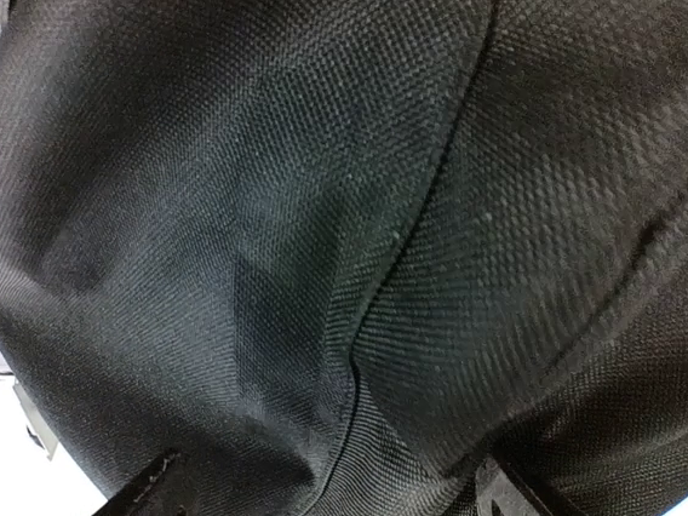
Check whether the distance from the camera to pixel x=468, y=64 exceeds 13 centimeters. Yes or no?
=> No.
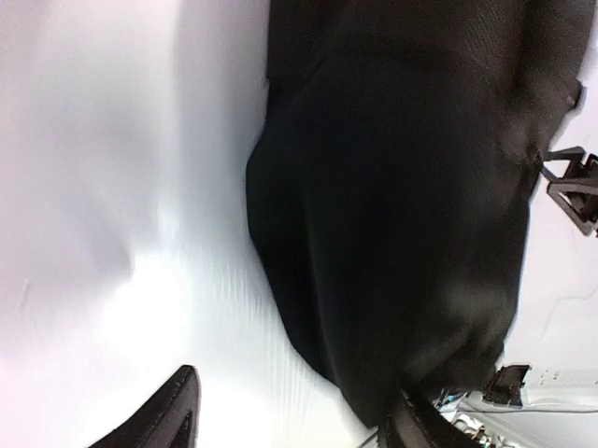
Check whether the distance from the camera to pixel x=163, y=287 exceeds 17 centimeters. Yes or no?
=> No.
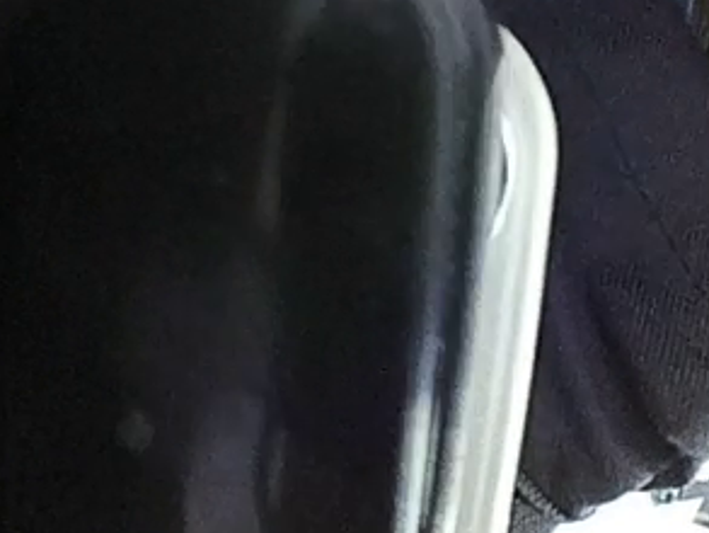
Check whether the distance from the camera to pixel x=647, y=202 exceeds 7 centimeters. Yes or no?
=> Yes.
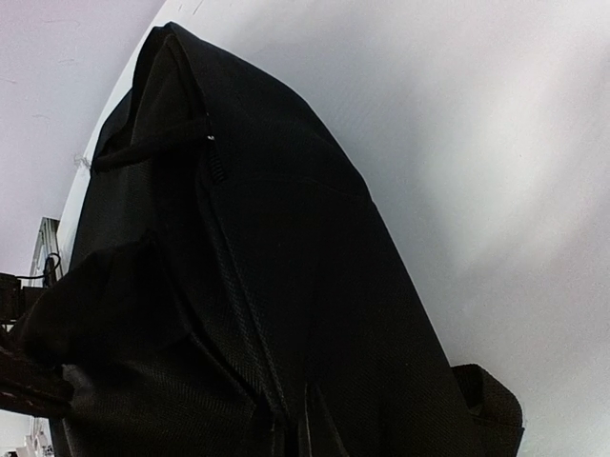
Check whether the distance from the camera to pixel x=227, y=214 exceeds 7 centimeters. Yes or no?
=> Yes.
